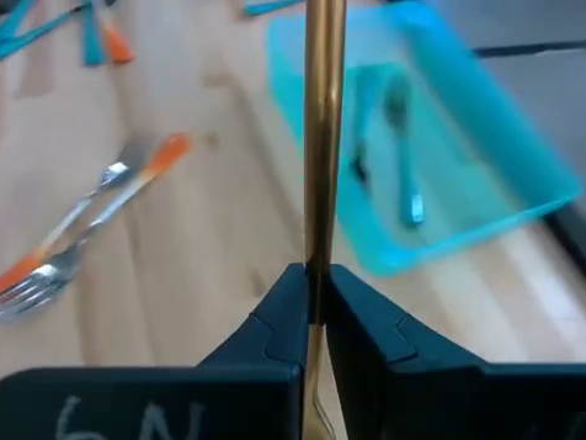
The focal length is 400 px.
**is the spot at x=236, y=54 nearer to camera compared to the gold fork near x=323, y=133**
No.

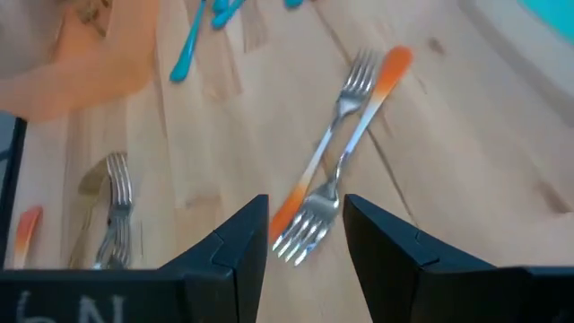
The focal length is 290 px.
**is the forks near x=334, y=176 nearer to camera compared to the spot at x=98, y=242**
Yes.

